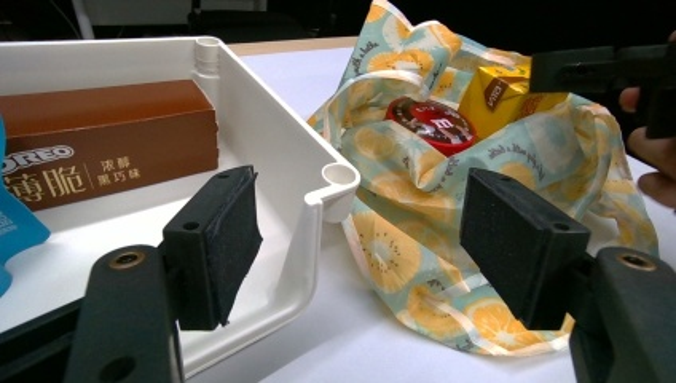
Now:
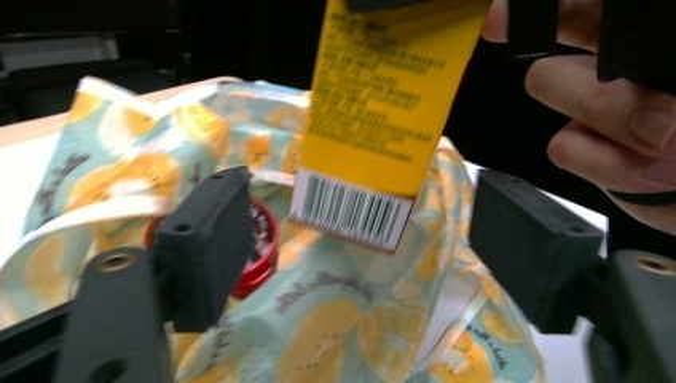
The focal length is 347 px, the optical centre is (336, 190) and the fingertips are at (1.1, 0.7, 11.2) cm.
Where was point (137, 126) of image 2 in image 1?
[402, 33]
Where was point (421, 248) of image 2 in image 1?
[579, 163]
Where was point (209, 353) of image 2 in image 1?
[440, 176]
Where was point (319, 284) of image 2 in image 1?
[513, 150]
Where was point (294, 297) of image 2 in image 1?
[498, 152]
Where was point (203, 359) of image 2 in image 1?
[436, 179]
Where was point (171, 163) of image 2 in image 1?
[430, 57]
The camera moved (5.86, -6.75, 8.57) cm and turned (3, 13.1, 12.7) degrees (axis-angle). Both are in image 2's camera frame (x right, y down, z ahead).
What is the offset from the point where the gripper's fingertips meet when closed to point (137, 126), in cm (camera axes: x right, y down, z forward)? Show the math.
Match in image 1: (402, 33)
Lens distortion: small
Corrected for the turn = (402, 33) rotated by (-3, -13.1, -12.7) degrees = (289, 54)
Shift in x = 289 - 137 = 152 px
Pixels from centre = 289 - 336 = -47 px
Depth = (focal length · move right - pixels from centre · move ahead) / shift = (347 · 5.86 - (-47) · 8.57) / 152 = (2033.42 - (-402.79)) / 152 = 2436.21 / 152 = 16.0 cm
Right of the camera = (x - centre x) · depth / focal length = (137 - 336) · 16.0 / 347 = -9.2 cm
Down from the camera = (y - centre y) · depth / focal length = (126 - 190) · 16.0 / 347 = -3.0 cm
From the fingertips = (right, down, depth) - fingertips = (-9.2, -3.0, 16.0) - (1.1, 0.7, 11.2) = (-10.3, -3.7, 4.8) cm
Is that point where the fingertips would close? no
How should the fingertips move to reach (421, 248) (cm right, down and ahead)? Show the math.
Match in image 1: (579, 163)
Lens distortion: small
Corrected for the turn = (579, 163) rotated by (-3, -13.1, -12.7) degrees = (467, 145)
Shift in y = 145 - 248 = -103 px
Pixels from centre = 145 - 190 = -45 px
Depth = (focal length · move down - pixels from centre · move ahead) / shift = (347 · (-6.75) - (-45) · 8.57) / (-103) = (-2342.25 - (-385.65)) / (-103) = -1956.6 / (-103) = 19.0 cm
Right of the camera = (x - centre x) · depth / focal length = (421 - 336) · 19.0 / 347 = 4.7 cm
Down from the camera = (y - centre y) · depth / focal length = (248 - 190) · 19.0 / 347 = 3.2 cm
From the fingertips = (right, down, depth) - fingertips = (4.7, 3.2, 19.0) - (1.1, 0.7, 11.2) = (3.6, 2.5, 7.8) cm
Is that point where the fingertips would close? no
